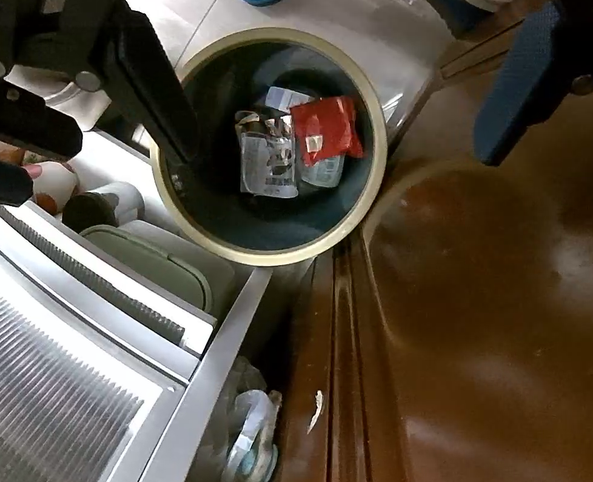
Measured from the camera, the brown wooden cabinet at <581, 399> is 5.4 cm away.
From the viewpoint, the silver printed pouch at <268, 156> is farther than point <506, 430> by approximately 44.2 cm.
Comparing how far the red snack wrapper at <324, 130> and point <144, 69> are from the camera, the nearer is point <144, 69>.
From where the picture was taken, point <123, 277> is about 22.9 cm away.
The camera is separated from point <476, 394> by 8.8 cm.
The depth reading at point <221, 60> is 36.2 cm.
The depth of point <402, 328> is 15.8 cm.
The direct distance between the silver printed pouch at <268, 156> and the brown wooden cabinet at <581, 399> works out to 49.1 cm.
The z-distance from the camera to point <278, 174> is 51.8 cm.
